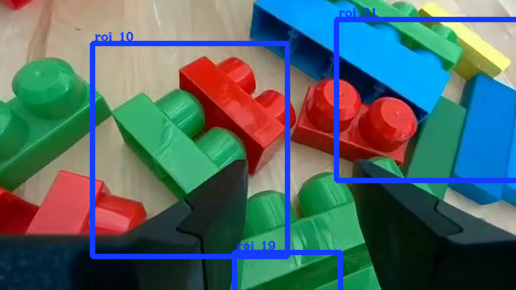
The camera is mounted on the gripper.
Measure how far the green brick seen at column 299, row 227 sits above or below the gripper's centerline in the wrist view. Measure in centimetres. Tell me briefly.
Estimate: 3.8 centimeters down.
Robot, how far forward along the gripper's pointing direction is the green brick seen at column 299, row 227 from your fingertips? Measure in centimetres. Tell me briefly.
1.7 centimeters ahead.
